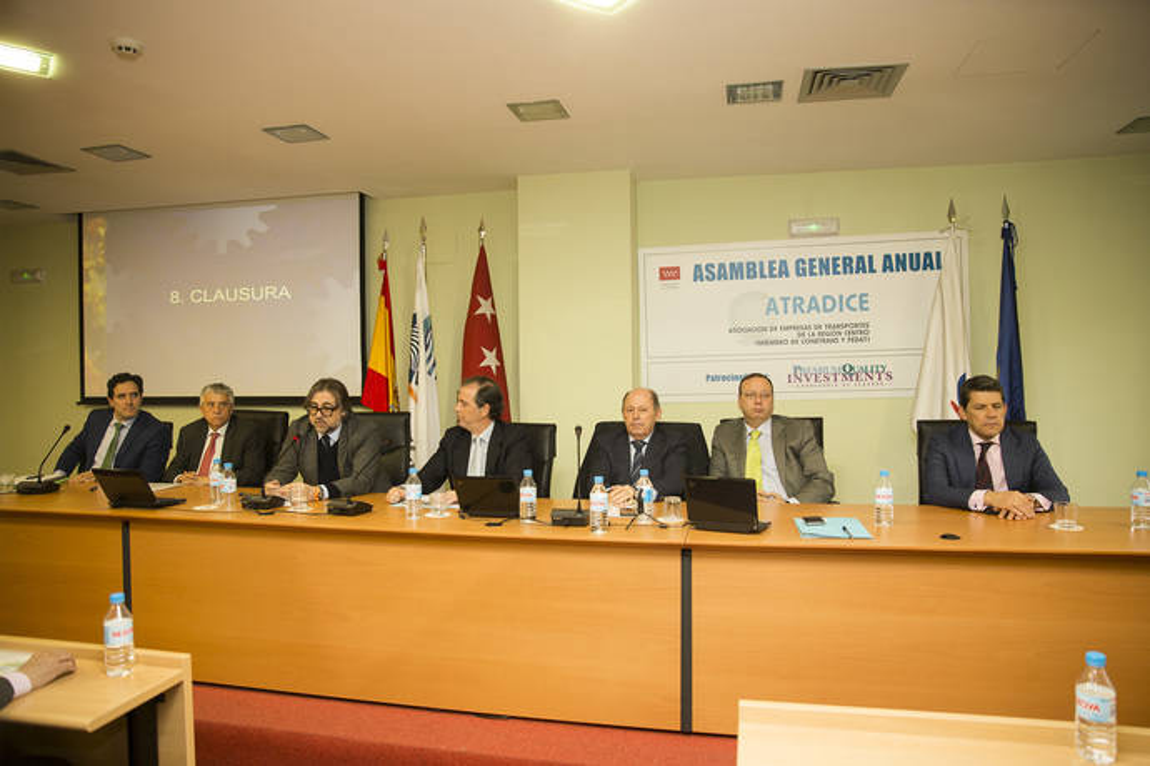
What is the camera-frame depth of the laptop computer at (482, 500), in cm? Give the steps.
Opposite edges: (456, 497), (519, 498)
True span across the line of sight ≈ 24.9 cm
Span in the image = √((519 − 456)² + (498 − 497)²) = 63 px
Focal length ≈ 690 px
Distance from the camera = focal length × true span / span in the image = 690 × 24.9 / 63 = 272.7 cm
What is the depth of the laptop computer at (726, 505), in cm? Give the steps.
Opposite edges: (688, 522), (766, 522)
True span across the line of sight ≈ 27.7 cm
Span in the image = 766 − 688 = 78 px
Distance from the camera = focal length × true span / span in the image = 690 × 27.7 / 78 = 245.0 cm
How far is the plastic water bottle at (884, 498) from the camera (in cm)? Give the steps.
Opposite edges: (884, 469), (884, 527)
True span across the line of sight ≈ 21.5 cm
Span in the image = 527 − 469 = 58 px
Distance from the camera = focal length × true span / span in the image = 690 × 21.5 / 58 = 255.8 cm
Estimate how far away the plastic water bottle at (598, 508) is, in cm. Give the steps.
Opposite edges: (598, 475), (598, 534)
True span across the line of sight ≈ 21.1 cm
Span in the image = 534 − 475 = 59 px
Distance from the camera = focal length × true span / span in the image = 690 × 21.1 / 59 = 246.8 cm
